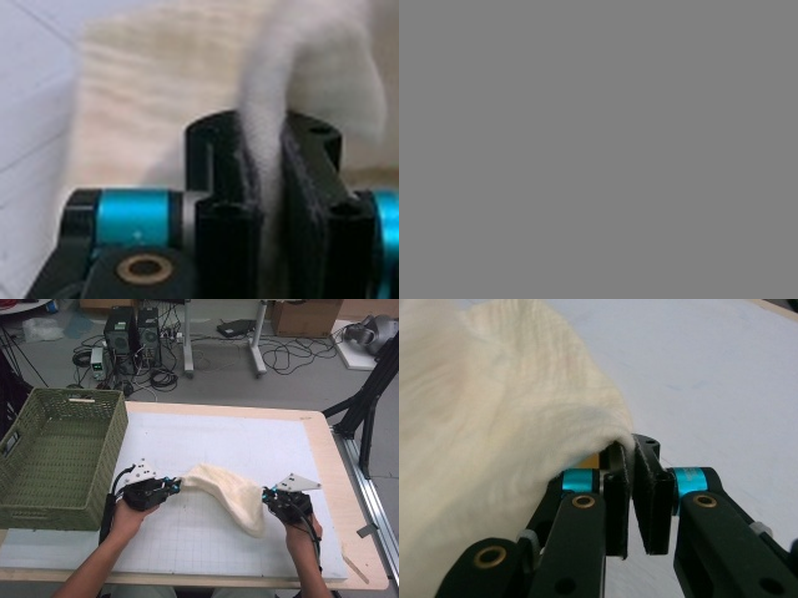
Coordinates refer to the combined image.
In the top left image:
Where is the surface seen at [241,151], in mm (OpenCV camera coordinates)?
(6, 0, 97)

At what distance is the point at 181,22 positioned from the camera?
22.2 centimetres

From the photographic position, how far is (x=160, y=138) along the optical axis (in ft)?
0.642

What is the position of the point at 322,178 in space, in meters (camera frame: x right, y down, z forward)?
(0.016, 0.004, 0.087)

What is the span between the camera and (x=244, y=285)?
7.9 centimetres

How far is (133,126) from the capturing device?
19.9cm

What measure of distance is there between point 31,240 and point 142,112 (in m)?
0.052

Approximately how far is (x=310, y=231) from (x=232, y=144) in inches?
0.85

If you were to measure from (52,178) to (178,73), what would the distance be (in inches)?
2.07

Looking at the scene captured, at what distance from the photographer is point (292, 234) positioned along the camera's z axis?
8.9 cm

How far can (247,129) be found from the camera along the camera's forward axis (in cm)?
10.2

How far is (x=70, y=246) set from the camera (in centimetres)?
8.1

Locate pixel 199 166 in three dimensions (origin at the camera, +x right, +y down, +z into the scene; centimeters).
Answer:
(0.0, 0.2, 9.9)

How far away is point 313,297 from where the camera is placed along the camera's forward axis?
8.0 centimetres

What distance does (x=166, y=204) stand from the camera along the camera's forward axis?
0.272ft

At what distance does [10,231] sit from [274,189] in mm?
108

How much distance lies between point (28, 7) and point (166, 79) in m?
0.083
